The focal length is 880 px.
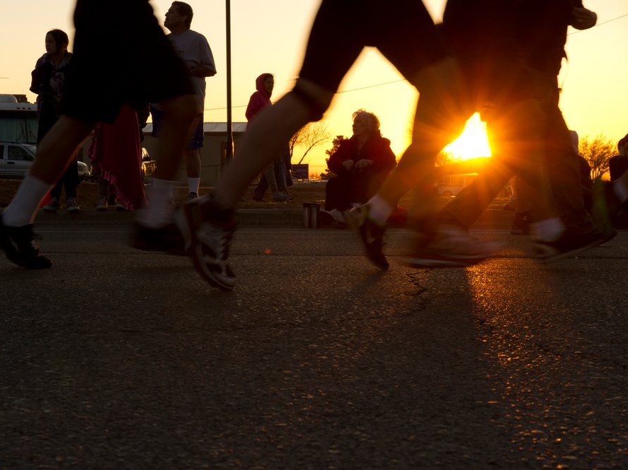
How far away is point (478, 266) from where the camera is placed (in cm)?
442

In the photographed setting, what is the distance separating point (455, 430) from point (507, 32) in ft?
8.05

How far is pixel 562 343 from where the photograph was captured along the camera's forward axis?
2.36 m

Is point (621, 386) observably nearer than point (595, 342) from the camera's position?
Yes

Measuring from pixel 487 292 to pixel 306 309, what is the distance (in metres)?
0.84

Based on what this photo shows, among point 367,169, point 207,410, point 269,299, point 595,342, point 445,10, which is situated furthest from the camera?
point 367,169

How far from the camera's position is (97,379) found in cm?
194

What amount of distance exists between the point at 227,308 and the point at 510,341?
38.8 inches

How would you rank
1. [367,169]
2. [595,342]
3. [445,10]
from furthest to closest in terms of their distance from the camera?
[367,169] > [445,10] > [595,342]

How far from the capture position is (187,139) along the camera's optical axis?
3557 millimetres

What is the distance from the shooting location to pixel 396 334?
8.08 ft

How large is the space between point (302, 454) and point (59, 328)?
1.33m

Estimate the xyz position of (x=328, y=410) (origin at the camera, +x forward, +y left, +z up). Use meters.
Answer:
(1.70, -0.03, -0.34)

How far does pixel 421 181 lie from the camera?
372cm

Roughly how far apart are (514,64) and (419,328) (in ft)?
5.21

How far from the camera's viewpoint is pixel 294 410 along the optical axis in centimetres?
170

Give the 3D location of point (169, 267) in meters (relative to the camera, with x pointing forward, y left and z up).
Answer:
(4.29, 0.71, -0.16)

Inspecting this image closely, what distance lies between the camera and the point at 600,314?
2.83 meters

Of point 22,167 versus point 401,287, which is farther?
point 22,167

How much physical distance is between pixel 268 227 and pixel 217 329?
21.6ft

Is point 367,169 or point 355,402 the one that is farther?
point 367,169

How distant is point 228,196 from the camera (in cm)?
301

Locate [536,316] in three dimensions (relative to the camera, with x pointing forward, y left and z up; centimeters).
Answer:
(279, -71, -26)
